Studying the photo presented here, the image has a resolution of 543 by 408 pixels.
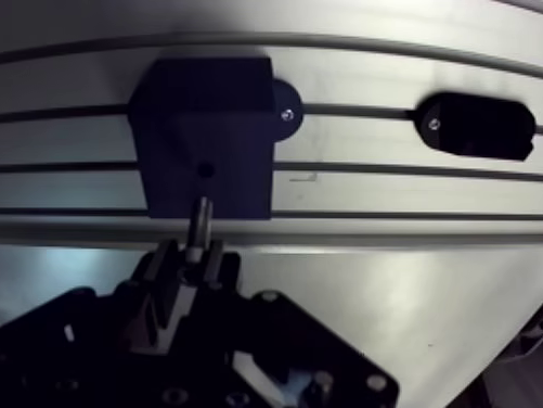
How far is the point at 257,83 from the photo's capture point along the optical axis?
0.225m

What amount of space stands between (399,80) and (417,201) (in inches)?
4.57

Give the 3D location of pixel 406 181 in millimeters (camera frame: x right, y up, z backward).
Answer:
(109, 18, -323)

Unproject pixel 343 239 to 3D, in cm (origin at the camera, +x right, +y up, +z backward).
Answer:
(6.3, -3.1, -36.3)

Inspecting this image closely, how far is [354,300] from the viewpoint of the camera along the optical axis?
1.362 feet

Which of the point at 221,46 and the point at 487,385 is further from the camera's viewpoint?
the point at 487,385

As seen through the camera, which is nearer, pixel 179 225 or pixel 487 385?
pixel 179 225

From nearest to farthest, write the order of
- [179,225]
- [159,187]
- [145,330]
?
[145,330]
[159,187]
[179,225]

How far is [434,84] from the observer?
263 mm

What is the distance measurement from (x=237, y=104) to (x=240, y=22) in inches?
2.58

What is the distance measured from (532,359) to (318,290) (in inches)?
103.41

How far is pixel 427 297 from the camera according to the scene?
0.417m

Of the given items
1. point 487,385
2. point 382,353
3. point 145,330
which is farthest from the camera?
point 487,385

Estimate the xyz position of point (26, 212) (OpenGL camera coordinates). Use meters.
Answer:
(-0.226, -0.006, -0.336)

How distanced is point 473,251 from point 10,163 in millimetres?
428

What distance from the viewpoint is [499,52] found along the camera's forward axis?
24.3 centimetres

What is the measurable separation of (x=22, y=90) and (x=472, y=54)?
0.321 m

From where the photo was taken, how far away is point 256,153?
0.711 feet

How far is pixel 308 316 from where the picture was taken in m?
0.118

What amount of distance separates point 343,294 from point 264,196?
208 mm

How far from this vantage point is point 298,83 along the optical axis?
10.39 inches

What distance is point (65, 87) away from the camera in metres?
0.256

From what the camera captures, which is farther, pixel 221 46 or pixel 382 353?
pixel 382 353
